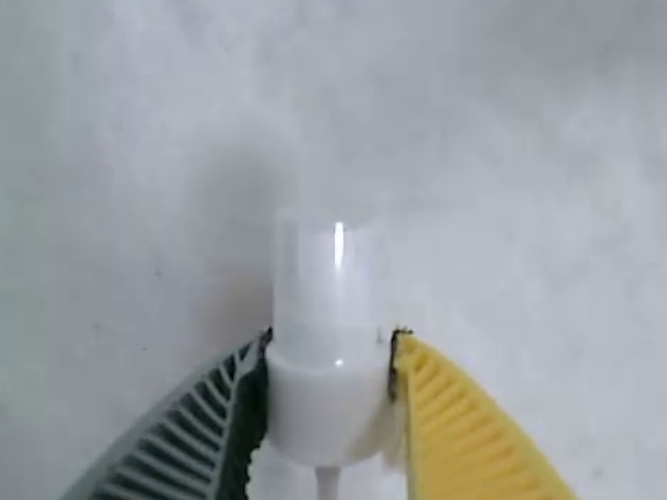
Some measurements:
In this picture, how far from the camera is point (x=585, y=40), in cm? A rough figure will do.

13 centimeters

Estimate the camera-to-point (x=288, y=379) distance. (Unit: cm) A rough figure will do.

12 centimeters

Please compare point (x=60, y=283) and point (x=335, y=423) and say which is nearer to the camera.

point (x=335, y=423)

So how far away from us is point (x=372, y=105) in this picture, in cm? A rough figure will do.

14 centimeters

